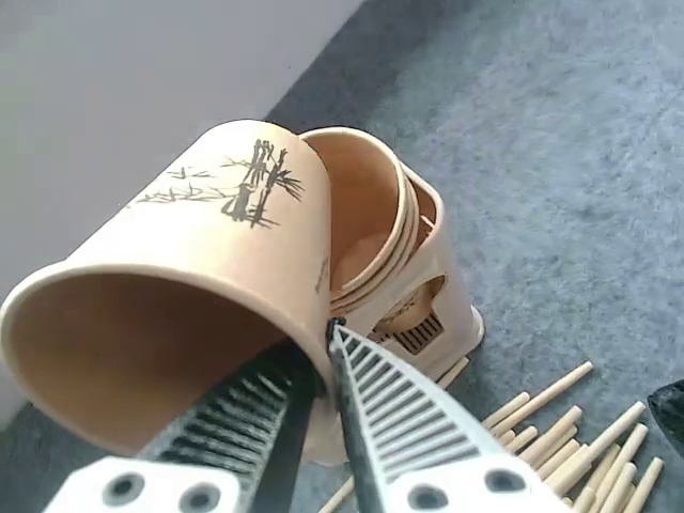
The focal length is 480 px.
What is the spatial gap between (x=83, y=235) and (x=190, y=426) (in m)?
0.374

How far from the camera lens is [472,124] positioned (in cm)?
38.9

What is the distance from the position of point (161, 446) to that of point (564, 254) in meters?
0.293

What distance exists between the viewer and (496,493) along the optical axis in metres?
0.073

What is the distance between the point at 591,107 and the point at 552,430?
0.233m

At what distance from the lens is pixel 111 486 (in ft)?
0.243

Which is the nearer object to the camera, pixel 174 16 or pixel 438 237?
pixel 438 237

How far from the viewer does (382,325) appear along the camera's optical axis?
0.223 m

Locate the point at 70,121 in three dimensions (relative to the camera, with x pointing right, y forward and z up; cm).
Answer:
(-20.2, 36.0, 10.0)

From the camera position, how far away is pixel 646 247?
300 mm

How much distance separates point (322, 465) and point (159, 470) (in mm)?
262

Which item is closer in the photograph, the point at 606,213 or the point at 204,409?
the point at 204,409

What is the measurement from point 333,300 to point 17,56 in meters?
0.294

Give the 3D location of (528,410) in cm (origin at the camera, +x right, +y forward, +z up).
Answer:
(10.9, 28.2, -9.0)

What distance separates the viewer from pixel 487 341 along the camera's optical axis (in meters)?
0.311

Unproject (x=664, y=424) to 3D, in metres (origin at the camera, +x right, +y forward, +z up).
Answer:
(0.144, 0.215, -0.075)

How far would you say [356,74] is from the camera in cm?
46.6

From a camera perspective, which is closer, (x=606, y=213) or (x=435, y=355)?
(x=435, y=355)

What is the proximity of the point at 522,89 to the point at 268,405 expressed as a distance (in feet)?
1.203

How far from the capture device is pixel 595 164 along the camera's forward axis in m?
0.336

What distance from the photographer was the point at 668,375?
0.877 feet

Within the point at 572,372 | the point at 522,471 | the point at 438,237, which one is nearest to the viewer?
the point at 522,471

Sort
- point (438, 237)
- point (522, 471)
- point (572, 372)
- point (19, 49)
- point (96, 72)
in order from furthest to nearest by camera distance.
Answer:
1. point (96, 72)
2. point (19, 49)
3. point (572, 372)
4. point (438, 237)
5. point (522, 471)
